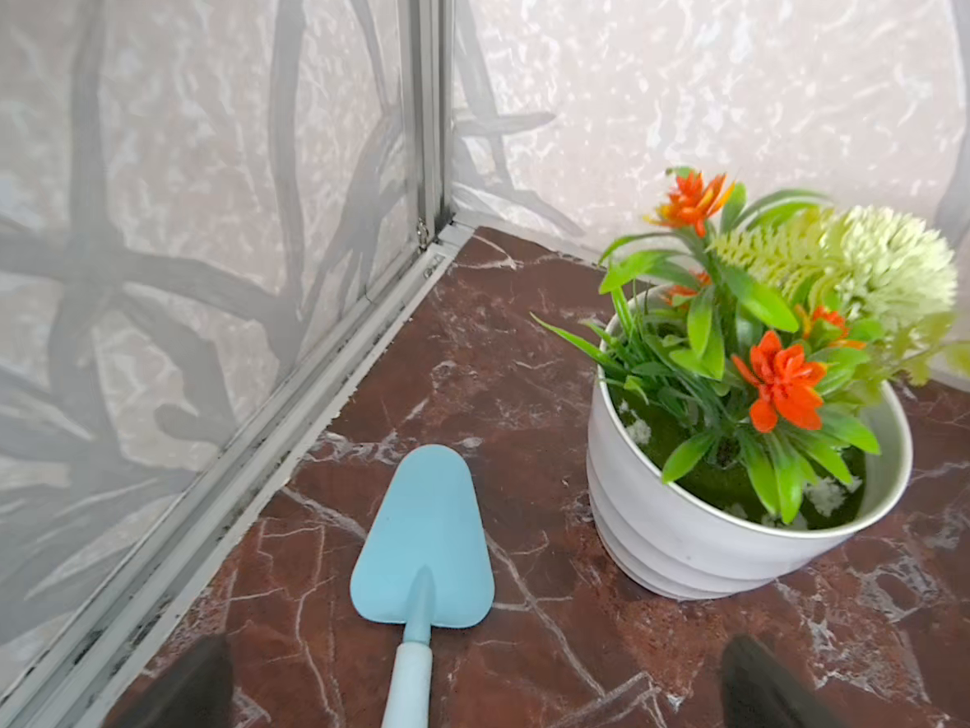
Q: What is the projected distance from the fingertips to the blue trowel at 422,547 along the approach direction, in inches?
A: 6.2 inches
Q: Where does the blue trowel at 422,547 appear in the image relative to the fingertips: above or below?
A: Above
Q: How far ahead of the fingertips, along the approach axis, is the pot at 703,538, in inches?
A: 3.9 inches
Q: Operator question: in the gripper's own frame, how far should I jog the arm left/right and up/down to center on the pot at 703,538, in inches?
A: 3.4 inches right, 2.6 inches down
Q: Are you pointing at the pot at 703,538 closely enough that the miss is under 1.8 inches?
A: No
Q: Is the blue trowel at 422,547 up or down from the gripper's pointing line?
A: Down
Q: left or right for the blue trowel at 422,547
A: Left
